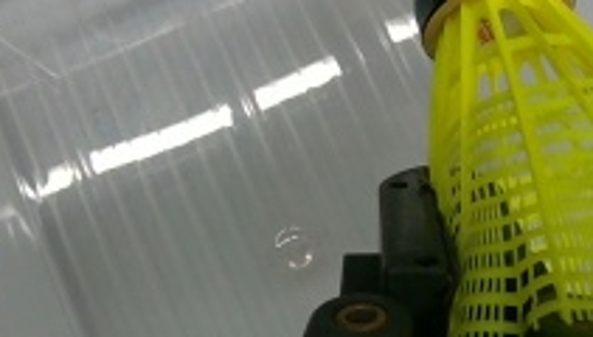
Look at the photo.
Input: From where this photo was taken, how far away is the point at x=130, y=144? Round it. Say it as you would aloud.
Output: Twenty-one centimetres
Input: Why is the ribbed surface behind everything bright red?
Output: It's grey, not red.
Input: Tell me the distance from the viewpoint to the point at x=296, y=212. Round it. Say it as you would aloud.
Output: Twenty centimetres
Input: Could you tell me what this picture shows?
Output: A netted plastic shuttlecock and some dark gripper parts are seen close up in front of a shiny, ribbed grey surface with bright light reflections.
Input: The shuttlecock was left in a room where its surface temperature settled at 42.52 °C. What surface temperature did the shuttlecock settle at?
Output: The shuttlecock's surface temperature settled at 42.52 °C.
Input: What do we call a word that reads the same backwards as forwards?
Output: A word that reads the same in both directions is called a palindrome.
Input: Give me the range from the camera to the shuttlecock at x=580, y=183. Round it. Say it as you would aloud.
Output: Eight centimetres
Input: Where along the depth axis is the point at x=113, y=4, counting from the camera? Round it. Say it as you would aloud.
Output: Twenty-two centimetres
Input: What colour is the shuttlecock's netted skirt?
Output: Bright yellow.
